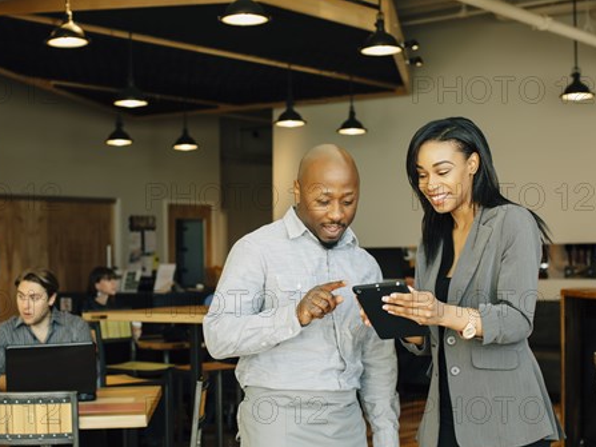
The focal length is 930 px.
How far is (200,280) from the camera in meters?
14.9

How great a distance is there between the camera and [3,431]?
358 centimetres

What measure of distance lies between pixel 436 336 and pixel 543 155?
315 inches

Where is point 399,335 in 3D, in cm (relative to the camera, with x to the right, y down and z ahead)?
(24, 27, 220)

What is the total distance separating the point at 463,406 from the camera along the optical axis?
230 cm

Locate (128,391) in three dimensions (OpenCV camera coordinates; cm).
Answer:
(-79, 78, 428)

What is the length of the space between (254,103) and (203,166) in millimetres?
3567

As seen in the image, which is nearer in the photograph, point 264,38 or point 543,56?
point 264,38

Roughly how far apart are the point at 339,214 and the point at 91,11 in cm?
517

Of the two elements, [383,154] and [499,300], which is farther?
[383,154]

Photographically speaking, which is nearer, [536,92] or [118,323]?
[118,323]

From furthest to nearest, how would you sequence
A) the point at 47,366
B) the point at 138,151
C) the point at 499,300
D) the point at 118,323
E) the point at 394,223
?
1. the point at 138,151
2. the point at 394,223
3. the point at 118,323
4. the point at 47,366
5. the point at 499,300

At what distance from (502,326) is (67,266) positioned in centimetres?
1082

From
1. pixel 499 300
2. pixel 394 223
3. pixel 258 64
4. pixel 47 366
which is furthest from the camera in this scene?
pixel 394 223

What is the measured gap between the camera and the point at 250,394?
2.33 meters

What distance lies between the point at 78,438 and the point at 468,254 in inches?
75.8

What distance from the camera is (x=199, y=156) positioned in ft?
48.4

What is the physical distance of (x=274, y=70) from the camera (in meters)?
9.44

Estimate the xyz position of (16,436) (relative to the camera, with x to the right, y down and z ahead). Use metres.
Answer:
(-1.10, 0.83, 3.58)

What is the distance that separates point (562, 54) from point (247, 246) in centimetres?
823

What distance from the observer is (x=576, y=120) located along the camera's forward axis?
386 inches

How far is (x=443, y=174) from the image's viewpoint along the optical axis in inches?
91.2

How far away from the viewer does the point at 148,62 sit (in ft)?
29.6
